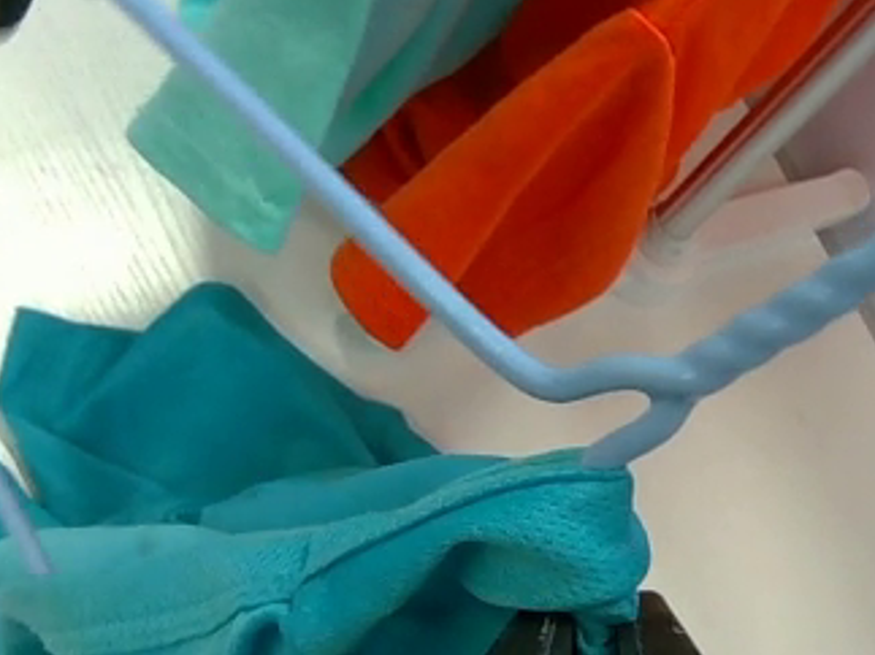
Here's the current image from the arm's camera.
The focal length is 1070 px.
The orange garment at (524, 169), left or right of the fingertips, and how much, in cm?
2.3 left
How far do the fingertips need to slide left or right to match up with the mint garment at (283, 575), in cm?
4.2 left
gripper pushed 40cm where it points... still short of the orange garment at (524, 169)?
Nope
